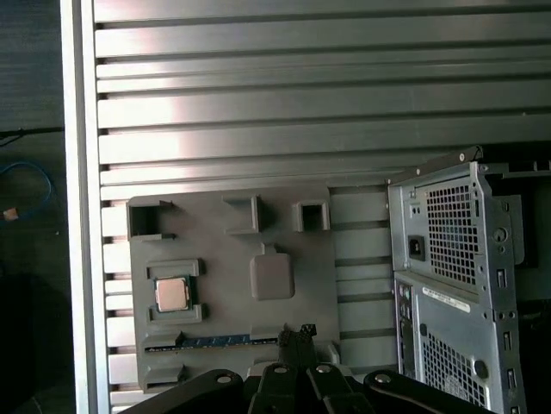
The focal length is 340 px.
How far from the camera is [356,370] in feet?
1.221

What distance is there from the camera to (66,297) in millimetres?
1197

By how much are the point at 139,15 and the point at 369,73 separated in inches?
10.59

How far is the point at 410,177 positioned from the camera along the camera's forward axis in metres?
0.311

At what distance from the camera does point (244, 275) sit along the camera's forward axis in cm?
36.7

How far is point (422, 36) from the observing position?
0.386m

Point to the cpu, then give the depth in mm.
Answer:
(171,294), 352 mm

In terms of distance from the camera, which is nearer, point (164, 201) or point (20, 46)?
point (164, 201)

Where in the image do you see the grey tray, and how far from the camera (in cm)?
[232, 259], 36.8 cm

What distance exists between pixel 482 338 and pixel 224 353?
24.9 centimetres

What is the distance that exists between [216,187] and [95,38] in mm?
221

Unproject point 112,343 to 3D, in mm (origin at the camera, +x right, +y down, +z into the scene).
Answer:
(-177, 144, 369)

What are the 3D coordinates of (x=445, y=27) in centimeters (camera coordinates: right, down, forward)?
(19.6, -21.1, 38.7)

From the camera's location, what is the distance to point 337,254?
37.8 cm

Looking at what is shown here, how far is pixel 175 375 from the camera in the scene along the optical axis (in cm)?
34.0

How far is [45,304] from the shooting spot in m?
1.195

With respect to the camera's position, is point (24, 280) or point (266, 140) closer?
point (266, 140)

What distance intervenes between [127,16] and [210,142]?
172 mm

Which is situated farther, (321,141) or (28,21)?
(28,21)
